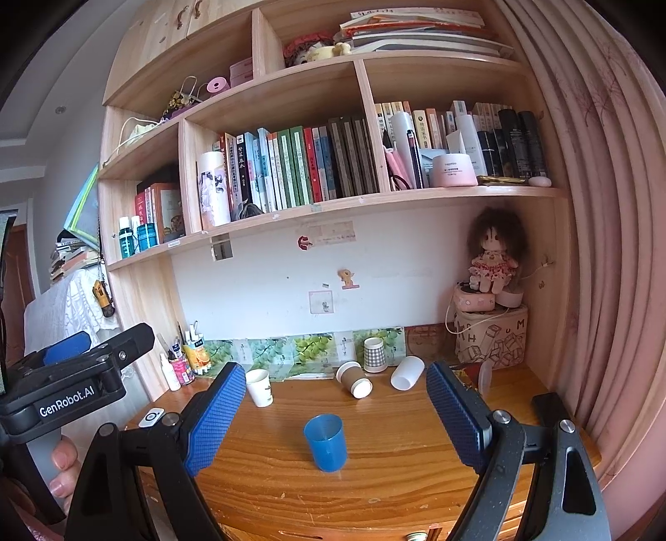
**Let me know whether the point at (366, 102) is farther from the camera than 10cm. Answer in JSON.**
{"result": true}

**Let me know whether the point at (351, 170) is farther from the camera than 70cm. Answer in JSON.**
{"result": false}

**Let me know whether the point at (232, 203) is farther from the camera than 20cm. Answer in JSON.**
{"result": true}

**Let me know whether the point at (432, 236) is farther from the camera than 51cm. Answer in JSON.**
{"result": true}

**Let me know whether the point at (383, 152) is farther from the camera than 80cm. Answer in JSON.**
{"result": false}

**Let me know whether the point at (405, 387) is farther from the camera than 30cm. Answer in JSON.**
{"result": true}

